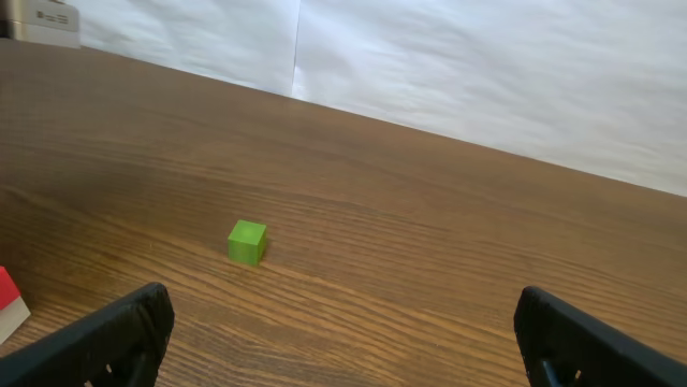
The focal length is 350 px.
Compared with the spot at column 222, row 255, is the spot at column 563, row 238 farther from the camera? Answer in JSON. -> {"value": true}
Which one is closer up, the spot at column 588, row 341 or the spot at column 324, row 225? Answer in JSON. -> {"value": "spot at column 588, row 341"}
Say the depth of the spot at column 525, row 259. (Unit: cm) Answer in JSON. -> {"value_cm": 38.0}
What is the distance between the camera and the spot at column 238, row 194, in cm? Answer in JSON. -> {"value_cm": 39.1}
Give me the direct distance from the spot at column 525, row 259 to the spot at column 324, row 225. (Unit: cm) Answer in JSON. -> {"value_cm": 22.1}
From the camera, how far is the spot at column 405, row 281, in cm? Answer in JSON. -> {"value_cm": 32.7}
Give an estimate of the distance between the spot at column 588, row 341 and the spot at column 238, row 194. (Unit: cm) Answer in JSON. -> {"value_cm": 36.2}
